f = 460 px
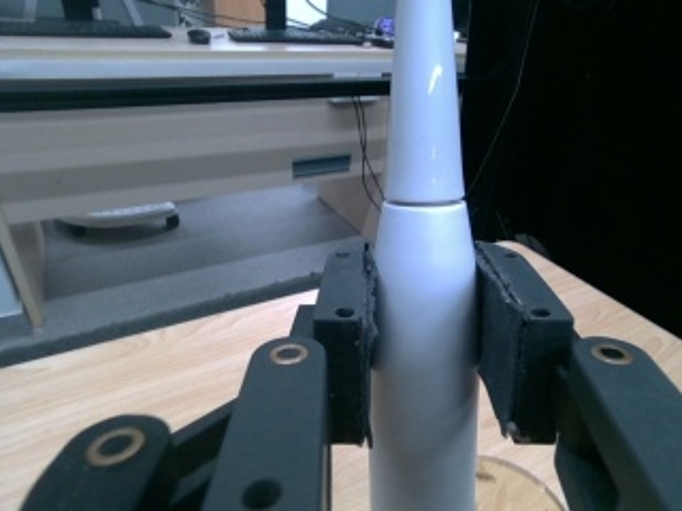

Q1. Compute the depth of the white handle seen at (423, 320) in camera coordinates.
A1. 0.09 m

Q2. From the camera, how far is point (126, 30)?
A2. 1.33 m

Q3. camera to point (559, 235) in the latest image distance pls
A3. 1.22 m

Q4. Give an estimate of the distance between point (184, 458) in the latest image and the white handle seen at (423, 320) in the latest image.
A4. 0.05 m

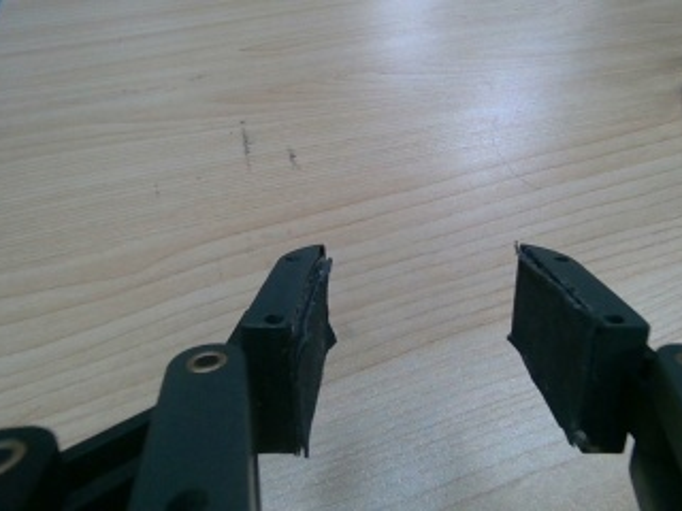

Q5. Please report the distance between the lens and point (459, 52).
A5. 0.28 m

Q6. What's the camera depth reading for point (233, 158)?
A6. 0.23 m

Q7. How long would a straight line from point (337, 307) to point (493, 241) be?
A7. 0.07 m

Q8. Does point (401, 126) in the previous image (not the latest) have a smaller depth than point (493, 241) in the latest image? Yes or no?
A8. Yes

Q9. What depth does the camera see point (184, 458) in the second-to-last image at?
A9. 0.07 m

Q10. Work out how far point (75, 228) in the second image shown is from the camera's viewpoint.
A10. 0.20 m

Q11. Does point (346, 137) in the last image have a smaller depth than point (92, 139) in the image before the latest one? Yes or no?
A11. Yes

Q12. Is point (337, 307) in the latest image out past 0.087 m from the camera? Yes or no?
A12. Yes

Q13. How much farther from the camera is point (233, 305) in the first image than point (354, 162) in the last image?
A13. 1.22 m

